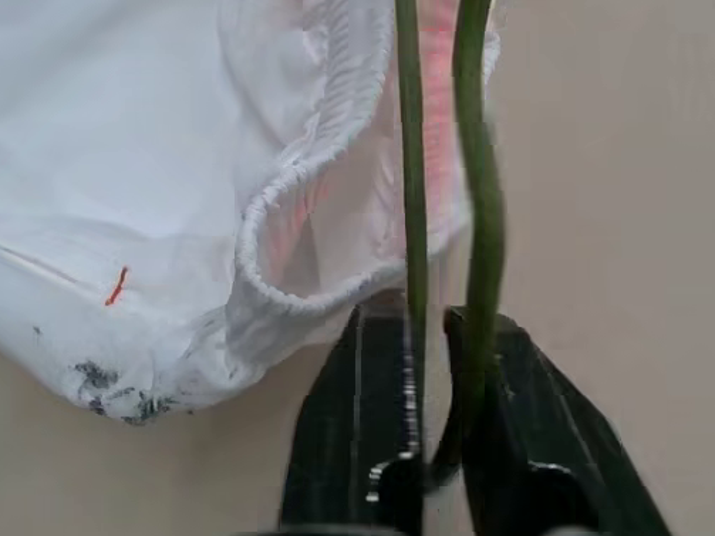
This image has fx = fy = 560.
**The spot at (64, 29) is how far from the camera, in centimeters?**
18.3

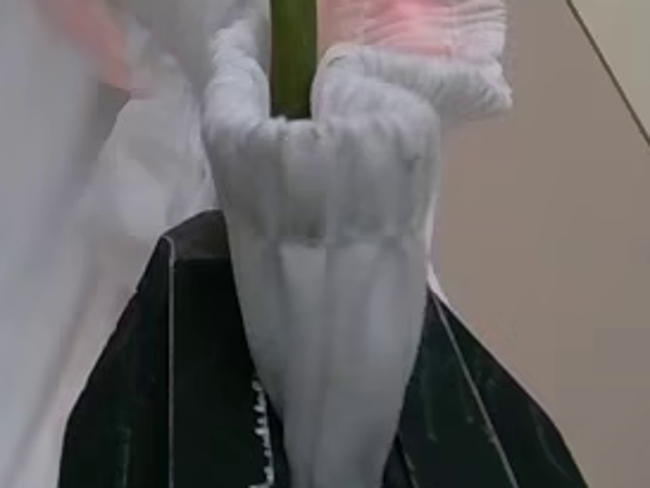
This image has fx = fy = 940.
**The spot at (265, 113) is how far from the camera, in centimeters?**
7.1

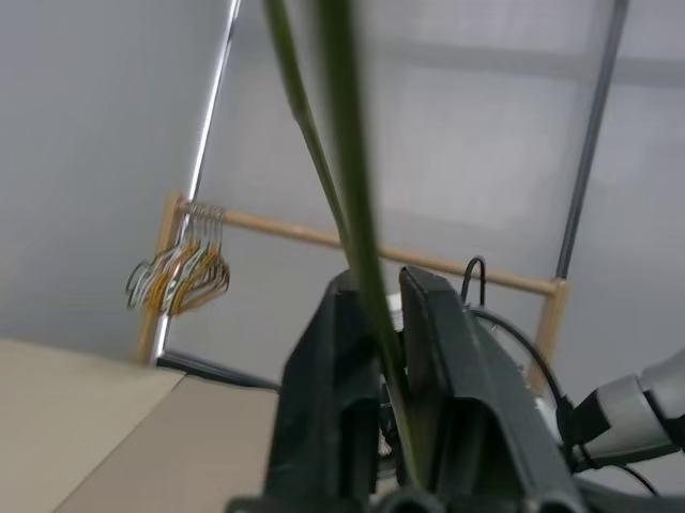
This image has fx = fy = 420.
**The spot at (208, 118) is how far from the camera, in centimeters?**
133.4

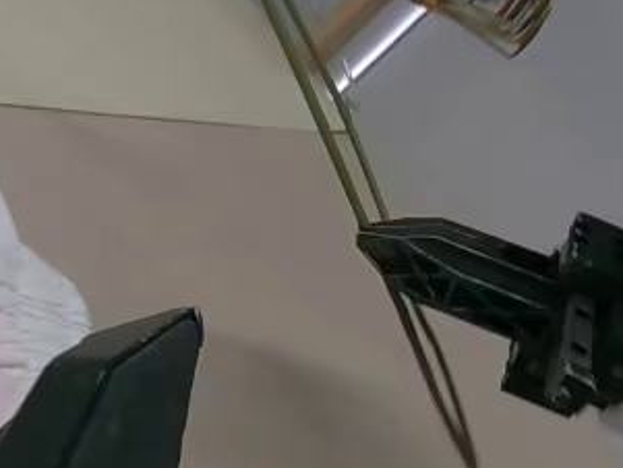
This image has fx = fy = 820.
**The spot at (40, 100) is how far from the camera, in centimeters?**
39.3

